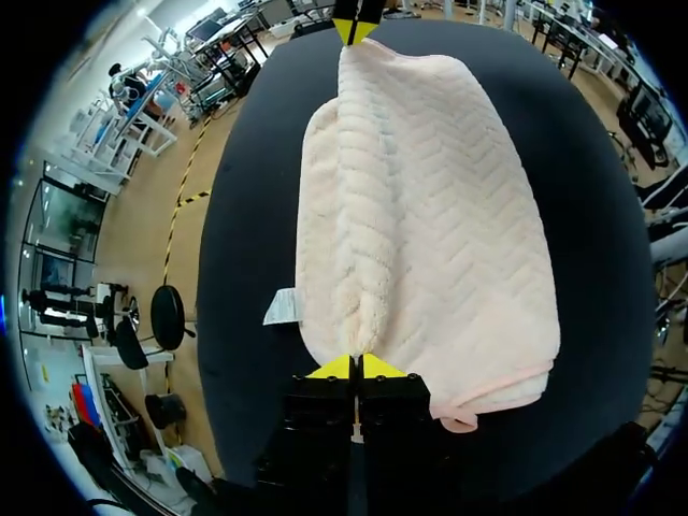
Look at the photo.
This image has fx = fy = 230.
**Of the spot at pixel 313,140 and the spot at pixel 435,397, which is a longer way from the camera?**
spot at pixel 313,140

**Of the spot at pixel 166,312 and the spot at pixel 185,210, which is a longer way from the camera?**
spot at pixel 185,210

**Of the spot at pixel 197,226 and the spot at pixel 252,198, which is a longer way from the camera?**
spot at pixel 197,226

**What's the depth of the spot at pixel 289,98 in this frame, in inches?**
10.5

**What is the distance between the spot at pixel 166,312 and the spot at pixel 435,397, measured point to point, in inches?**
42.7

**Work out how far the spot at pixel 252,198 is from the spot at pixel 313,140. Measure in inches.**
3.8

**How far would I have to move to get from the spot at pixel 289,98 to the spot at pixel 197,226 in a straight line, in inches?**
54.1

